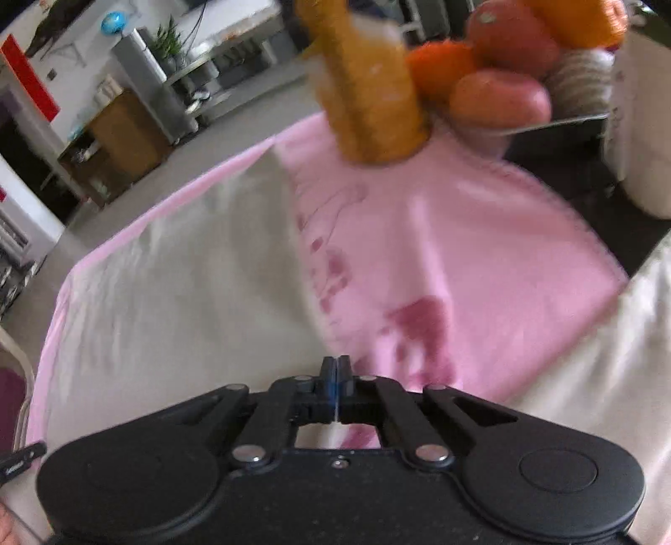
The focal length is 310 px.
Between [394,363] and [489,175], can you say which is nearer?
[394,363]

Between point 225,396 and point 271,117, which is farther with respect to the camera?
point 271,117

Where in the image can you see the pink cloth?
[461, 260]

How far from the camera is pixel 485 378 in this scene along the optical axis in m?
0.129

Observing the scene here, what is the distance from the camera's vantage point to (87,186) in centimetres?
168.9

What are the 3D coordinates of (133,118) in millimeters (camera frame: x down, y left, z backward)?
(-1095, 1334, -1455)

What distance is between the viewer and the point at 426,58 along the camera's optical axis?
0.667 ft

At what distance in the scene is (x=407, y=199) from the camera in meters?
0.207

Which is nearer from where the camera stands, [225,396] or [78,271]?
[225,396]

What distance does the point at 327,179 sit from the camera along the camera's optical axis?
0.831 feet

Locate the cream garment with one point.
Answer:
[180,294]

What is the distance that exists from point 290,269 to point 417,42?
2.103 meters

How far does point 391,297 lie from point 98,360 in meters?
0.284

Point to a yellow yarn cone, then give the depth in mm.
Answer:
(369,84), 194 mm

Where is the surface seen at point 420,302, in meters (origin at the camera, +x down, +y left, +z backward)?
(0.007, -0.042, -0.161)

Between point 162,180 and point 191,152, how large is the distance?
0.836ft

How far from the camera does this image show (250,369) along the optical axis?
17.0cm

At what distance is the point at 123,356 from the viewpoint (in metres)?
0.223

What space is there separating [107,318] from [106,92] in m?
2.105

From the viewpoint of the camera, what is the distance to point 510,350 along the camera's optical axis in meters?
0.131
